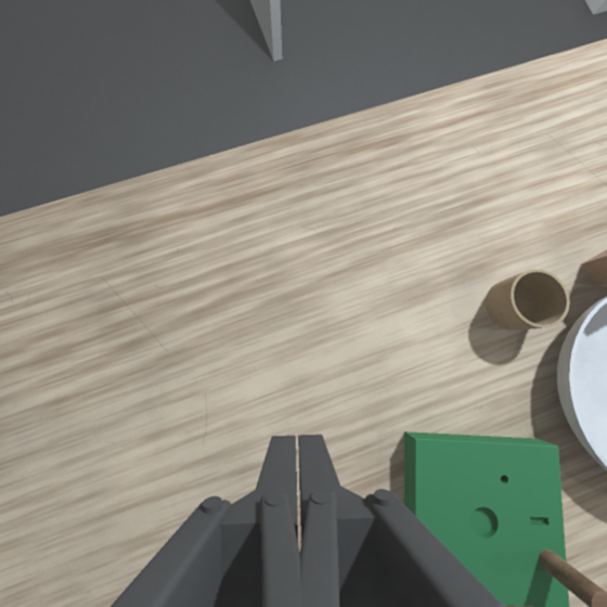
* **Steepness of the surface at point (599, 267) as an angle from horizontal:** 90 degrees
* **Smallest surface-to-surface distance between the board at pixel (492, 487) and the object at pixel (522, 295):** 3 inches
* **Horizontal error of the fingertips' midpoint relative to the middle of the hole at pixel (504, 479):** 5 inches
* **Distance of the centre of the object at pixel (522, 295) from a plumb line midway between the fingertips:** 7 inches
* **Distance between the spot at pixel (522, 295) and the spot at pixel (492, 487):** 5 inches
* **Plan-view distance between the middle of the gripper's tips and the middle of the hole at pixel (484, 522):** 5 inches
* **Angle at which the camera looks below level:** 80 degrees
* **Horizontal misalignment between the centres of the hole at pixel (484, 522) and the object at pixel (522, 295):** 5 inches
